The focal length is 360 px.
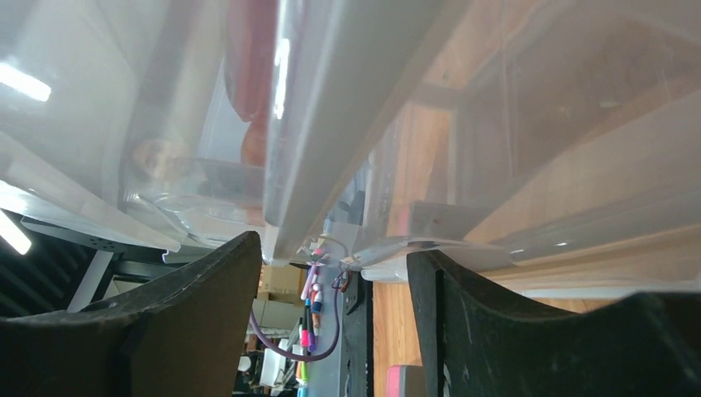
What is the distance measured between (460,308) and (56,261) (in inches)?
144.97

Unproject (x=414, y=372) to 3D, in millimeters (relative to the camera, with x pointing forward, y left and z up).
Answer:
(277, -53, -138)

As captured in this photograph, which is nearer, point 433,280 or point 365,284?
point 433,280

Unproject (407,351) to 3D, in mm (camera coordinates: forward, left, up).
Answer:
(327, -57, -143)

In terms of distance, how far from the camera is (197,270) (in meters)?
0.099

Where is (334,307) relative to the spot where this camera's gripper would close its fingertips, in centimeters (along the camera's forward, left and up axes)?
(49.4, 1.7, -18.3)

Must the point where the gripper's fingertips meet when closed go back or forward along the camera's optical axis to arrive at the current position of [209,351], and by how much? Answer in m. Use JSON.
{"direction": "back", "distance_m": 0.055}

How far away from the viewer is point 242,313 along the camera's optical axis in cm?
12.1

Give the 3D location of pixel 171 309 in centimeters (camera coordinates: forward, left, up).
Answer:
(7.4, 3.7, -2.4)

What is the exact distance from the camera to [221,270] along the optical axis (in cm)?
10.2

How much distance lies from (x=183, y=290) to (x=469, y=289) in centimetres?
6.8

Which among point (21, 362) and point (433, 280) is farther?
point (433, 280)

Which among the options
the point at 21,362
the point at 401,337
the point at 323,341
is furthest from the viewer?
the point at 323,341

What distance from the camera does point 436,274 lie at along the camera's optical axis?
97mm

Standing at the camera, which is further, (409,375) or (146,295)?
(409,375)

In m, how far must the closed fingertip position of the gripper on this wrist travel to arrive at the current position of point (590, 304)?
0.116

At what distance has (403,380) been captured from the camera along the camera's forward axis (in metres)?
0.273

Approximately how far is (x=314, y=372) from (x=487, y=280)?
72.7 centimetres

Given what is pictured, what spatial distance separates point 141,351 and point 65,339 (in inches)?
0.71

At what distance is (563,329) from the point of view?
0.140 ft

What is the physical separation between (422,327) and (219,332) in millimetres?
62

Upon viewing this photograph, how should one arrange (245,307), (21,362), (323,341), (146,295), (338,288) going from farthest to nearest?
(323,341) > (338,288) > (245,307) > (146,295) > (21,362)

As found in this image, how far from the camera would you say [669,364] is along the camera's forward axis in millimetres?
31

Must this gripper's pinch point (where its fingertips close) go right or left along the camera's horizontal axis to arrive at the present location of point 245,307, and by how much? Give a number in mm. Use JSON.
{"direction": "left", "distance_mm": 30}

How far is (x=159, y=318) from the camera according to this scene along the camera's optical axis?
0.227 ft

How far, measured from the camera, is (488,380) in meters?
0.063
